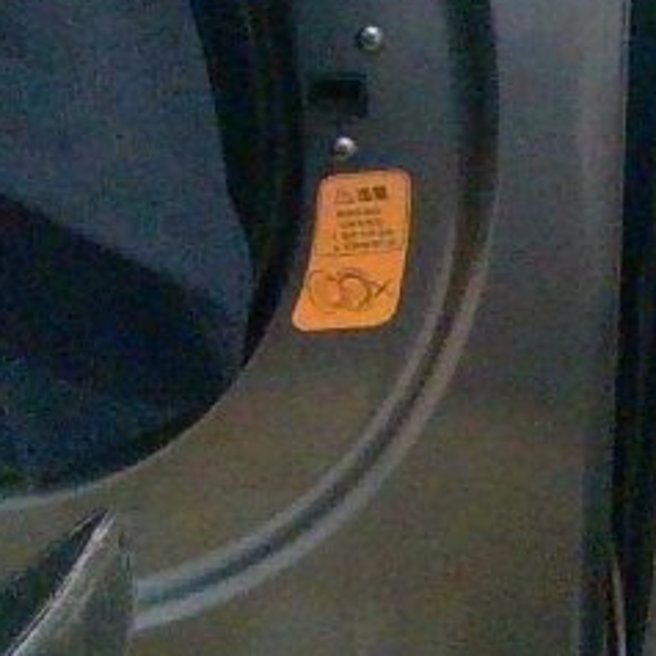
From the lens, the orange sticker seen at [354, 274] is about 37.6cm away.
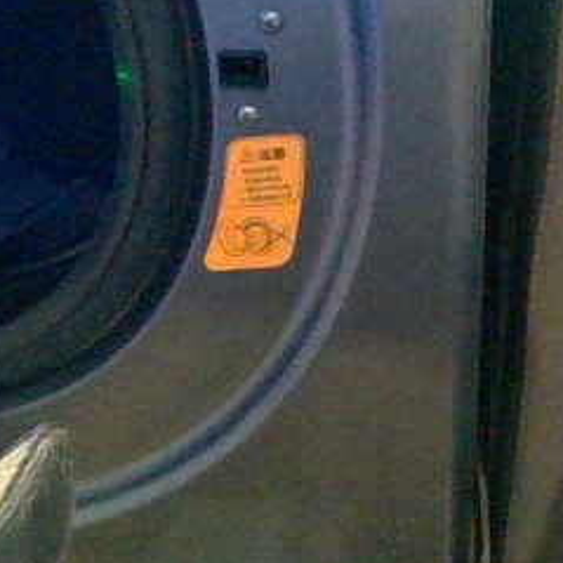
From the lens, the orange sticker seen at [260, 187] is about 36.8cm away.
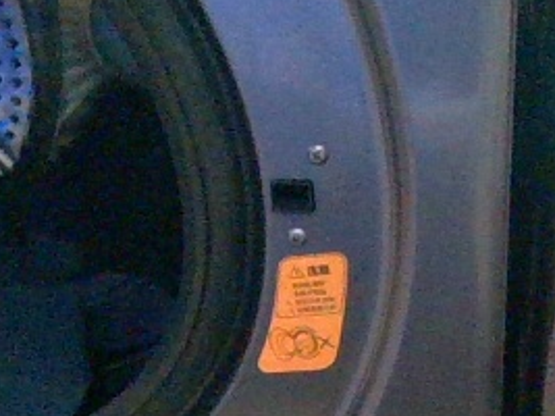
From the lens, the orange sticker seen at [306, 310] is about 37.2cm away.
